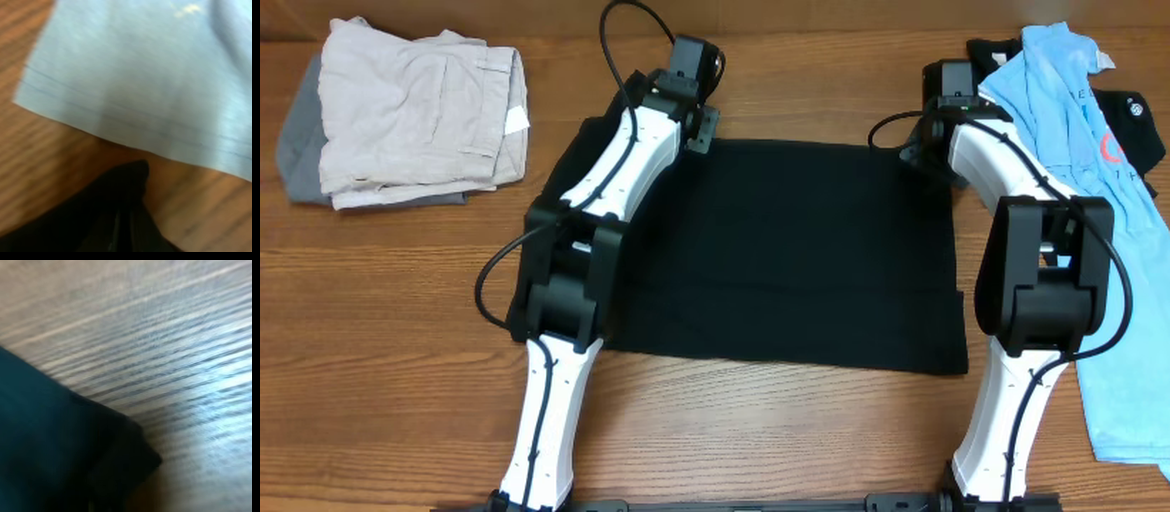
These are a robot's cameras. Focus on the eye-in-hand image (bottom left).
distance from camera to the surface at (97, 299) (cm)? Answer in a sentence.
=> In camera coordinates, the surface at (97, 299) has a depth of 13.1 centimeters.
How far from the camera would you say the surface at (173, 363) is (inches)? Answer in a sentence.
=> The camera is separated from the surface at (173, 363) by 4.9 inches.
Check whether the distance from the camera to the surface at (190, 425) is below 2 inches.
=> No
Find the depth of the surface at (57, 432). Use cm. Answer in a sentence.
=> Measured from the camera, the surface at (57, 432) is 12.5 centimeters away.
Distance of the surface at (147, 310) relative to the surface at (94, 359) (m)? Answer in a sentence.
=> The vector from the surface at (94, 359) to the surface at (147, 310) has a length of 0.030 meters.
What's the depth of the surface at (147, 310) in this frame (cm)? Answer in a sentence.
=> Relative to the camera, the surface at (147, 310) sits at a depth of 12.8 centimeters.
